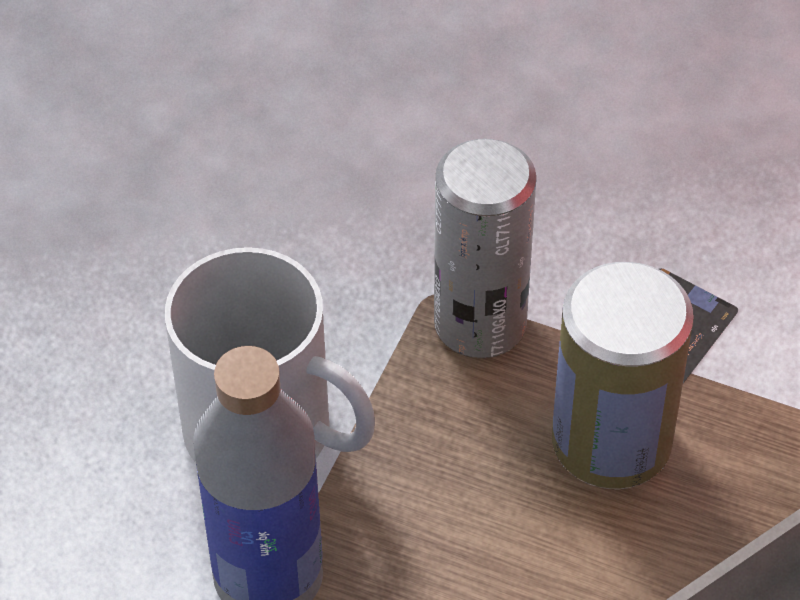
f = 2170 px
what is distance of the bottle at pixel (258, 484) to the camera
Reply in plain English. From the lens, the bottle at pixel (258, 484) is about 1023 millimetres away.
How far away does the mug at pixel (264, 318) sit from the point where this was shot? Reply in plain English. The scene depth at the mug at pixel (264, 318) is 1184 millimetres.
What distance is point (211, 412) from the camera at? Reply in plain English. As far as I can tell, point (211, 412) is 1023 millimetres from the camera.
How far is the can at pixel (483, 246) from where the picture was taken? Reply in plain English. The image puts the can at pixel (483, 246) at a depth of 1141 millimetres.
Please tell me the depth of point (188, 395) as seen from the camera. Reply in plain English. Relative to the camera, point (188, 395) sits at a depth of 1130 millimetres.
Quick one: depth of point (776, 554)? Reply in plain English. The z-distance from the camera to point (776, 554) is 1102 millimetres.
